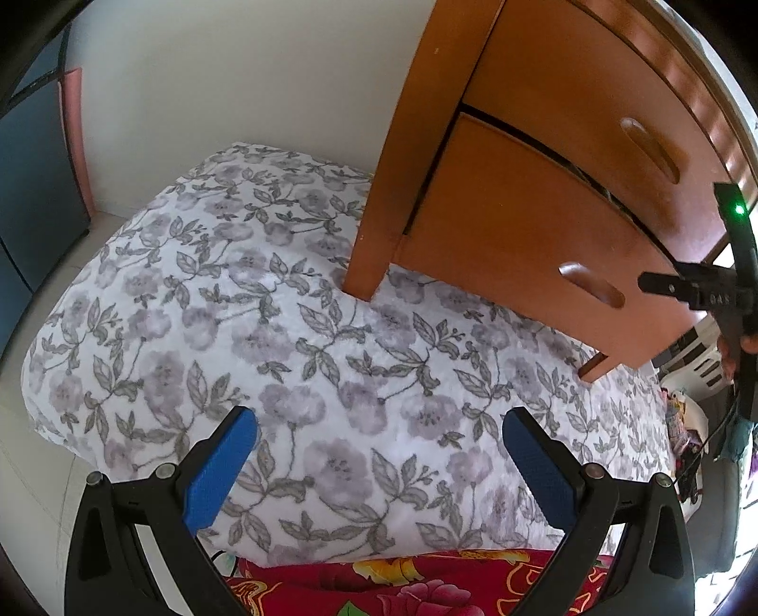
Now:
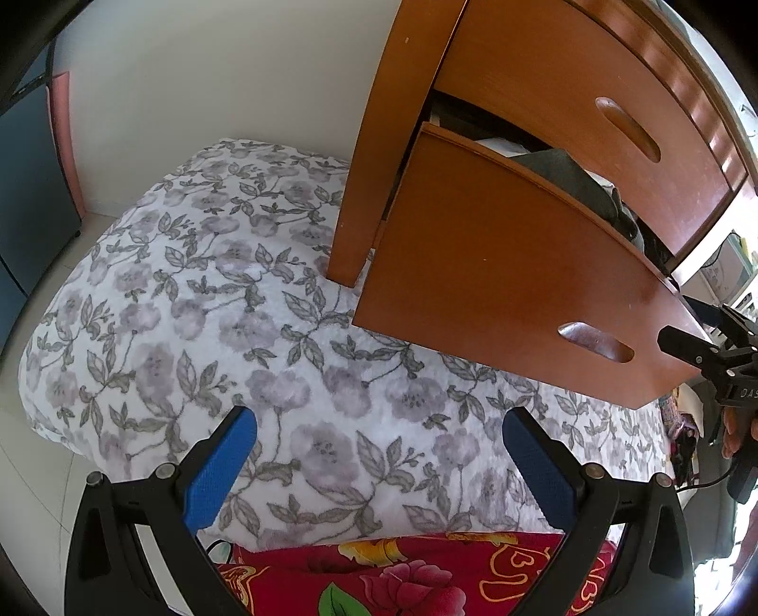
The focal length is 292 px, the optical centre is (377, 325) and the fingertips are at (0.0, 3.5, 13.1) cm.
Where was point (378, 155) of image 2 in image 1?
[403, 168]
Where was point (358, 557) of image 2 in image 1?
[374, 575]
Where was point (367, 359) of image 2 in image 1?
[384, 376]
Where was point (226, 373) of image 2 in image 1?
[239, 386]
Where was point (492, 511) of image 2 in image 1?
[503, 528]
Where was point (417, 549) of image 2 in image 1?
[433, 568]
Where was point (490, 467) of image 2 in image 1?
[502, 485]
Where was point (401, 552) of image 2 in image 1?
[417, 571]
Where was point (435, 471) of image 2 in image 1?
[449, 489]
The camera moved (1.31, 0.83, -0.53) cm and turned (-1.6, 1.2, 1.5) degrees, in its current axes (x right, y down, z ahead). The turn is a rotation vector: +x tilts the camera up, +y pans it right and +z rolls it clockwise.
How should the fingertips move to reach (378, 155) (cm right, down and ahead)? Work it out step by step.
In image 1: (403, 168)
Lens distortion: too large to triangulate
Depth ~ 23.7 cm
Right of the camera ~ 0.0 cm
Down from the camera ~ -15.8 cm
Offset = (right, down, depth) - fingertips = (0.0, -15.8, 23.7) - (0.0, 3.5, 13.1) = (0.0, -19.3, 10.6) cm
Between the fingers? no
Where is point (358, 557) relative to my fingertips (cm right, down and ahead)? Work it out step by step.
In image 1: (374, 575)
Lens distortion: too large to triangulate
Depth ~ 16.5 cm
Right of the camera ~ -1.4 cm
Down from the camera ~ 17.1 cm
Offset = (right, down, depth) - fingertips = (-1.4, 17.1, 16.5) - (0.0, 3.5, 13.1) = (-1.4, 13.6, 3.4) cm
Between the fingers? no
